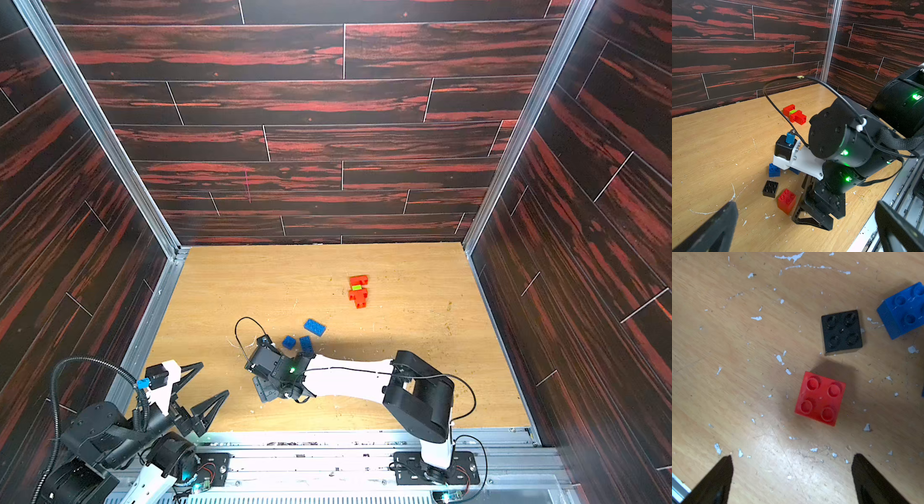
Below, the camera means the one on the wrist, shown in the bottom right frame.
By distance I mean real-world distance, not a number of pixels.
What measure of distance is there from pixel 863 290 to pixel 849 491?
0.581 feet

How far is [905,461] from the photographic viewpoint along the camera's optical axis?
15.2 centimetres

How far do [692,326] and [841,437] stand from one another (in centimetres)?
19.1

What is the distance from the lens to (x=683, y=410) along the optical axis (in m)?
0.171

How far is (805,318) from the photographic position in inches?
6.38

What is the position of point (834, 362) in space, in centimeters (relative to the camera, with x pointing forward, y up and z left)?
(15.9, 1.4, -3.5)

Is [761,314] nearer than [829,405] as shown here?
No

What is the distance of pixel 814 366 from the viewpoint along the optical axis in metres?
0.160

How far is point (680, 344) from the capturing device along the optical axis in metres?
0.173

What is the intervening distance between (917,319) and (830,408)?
98 millimetres

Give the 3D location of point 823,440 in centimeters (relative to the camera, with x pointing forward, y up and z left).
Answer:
(15.8, -5.5, -2.4)

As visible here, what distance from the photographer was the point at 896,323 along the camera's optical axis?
0.139m

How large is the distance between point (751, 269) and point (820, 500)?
8.96 inches

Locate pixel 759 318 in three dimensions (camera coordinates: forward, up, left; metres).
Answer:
(0.166, 0.059, 0.040)

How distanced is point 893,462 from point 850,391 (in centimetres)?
6.8

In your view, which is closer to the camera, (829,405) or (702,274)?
(829,405)

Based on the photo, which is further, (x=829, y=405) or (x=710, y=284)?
(x=710, y=284)

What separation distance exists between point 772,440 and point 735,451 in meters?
0.041

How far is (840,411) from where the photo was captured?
15.7cm

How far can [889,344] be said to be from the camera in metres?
0.156

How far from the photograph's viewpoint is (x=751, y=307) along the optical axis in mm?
167
